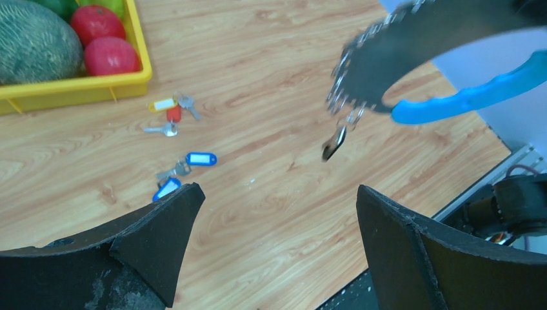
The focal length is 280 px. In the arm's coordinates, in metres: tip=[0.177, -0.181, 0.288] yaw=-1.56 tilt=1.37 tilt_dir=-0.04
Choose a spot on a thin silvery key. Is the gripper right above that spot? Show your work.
Thin silvery key: at (181, 170)
Where the gripper would land: (230, 257)
Gap right in the image ~ -0.086 m
Gap up in the image ~ 0.126 m
Image right, in the arm's axes = (cos(yaw), sin(yaw)) = (cos(-1.56), sin(-1.56)) = (0.011, -1.000)
Image up, in the arm's axes = (-sin(yaw), cos(yaw)) = (1.000, 0.011)
Move = gap right * image right + gap up * image up = -0.086 * (0.011, -1.000) + 0.126 * (1.000, 0.011) = (0.125, 0.087) m
Target = tip + move = (0.177, -0.181) + (0.125, 0.087) = (0.302, -0.094) m
Length of the move = sqrt(0.125**2 + 0.087**2) = 0.152 m
Lined up (within 0.02 m)? 0.152 >= 0.02, so no
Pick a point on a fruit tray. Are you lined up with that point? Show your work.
Fruit tray: at (79, 90)
Where the gripper would land: (230, 257)
Gap right in the image ~ -0.243 m
Gap up in the image ~ 0.218 m
Image right, in the arm's axes = (cos(yaw), sin(yaw)) = (cos(-1.56), sin(-1.56)) = (0.011, -1.000)
Image up, in the arm's axes = (-sin(yaw), cos(yaw)) = (1.000, 0.011)
Move = gap right * image right + gap up * image up = -0.243 * (0.011, -1.000) + 0.218 * (1.000, 0.011) = (0.215, 0.245) m
Target = tip + move = (0.177, -0.181) + (0.215, 0.245) = (0.392, 0.064) m
Length of the move = sqrt(0.215**2 + 0.245**2) = 0.326 m
Lined up (within 0.02 m)? 0.326 >= 0.02, so no
